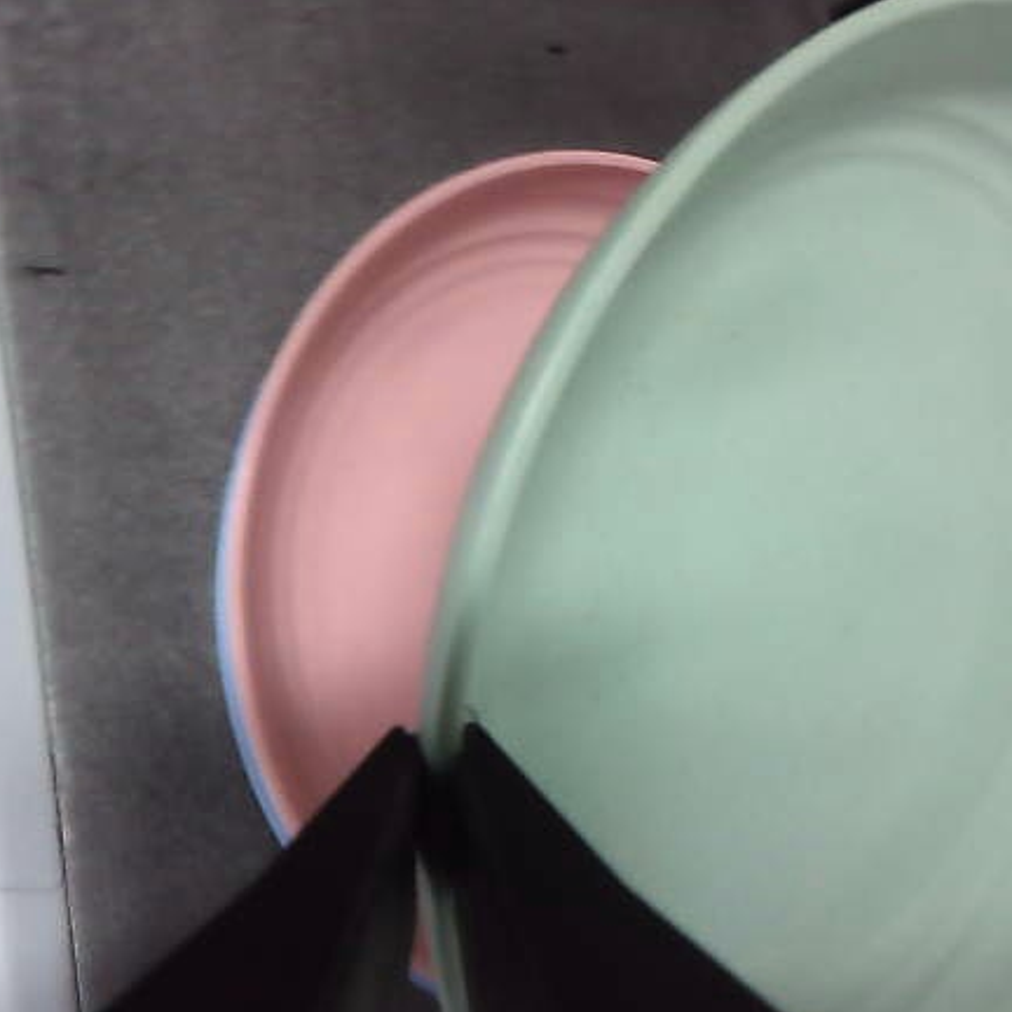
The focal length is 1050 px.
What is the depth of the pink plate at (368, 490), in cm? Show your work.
Real size ≈ 15.0 cm
Edge pixels: (248, 765), (507, 160)
Size in the image = √((507 − 248)² + (765 − 160)²) = 658 px
Depth = focal length × real size ÷ size in the image = 1050 × 15.0 ÷ 658 = 23.9 cm
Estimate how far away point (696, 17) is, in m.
0.33
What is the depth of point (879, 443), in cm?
17.3
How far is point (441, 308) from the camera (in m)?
0.26
